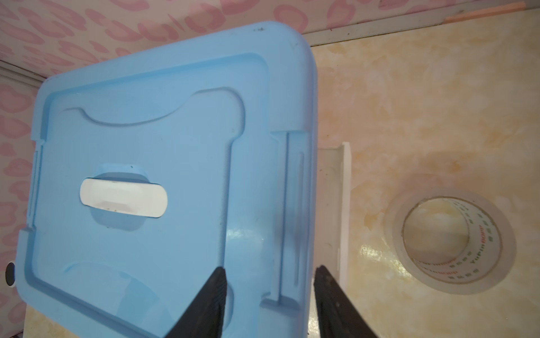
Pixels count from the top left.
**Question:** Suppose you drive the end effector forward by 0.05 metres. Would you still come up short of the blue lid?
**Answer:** Yes.

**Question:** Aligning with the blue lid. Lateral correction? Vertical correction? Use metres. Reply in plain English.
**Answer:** Before approaching the blue lid, the arm must first move 0.054 metres to the left and 0.056 metres up.

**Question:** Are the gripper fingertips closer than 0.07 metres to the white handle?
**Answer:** No.

